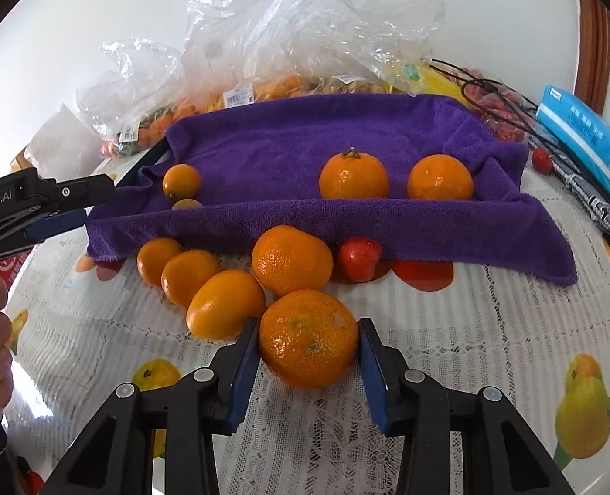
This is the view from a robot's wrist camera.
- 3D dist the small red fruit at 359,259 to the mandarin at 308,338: 0.056 metres.
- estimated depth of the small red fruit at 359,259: 0.132 metres.
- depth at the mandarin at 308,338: 0.090 metres.
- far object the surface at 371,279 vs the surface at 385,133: The surface at 385,133.
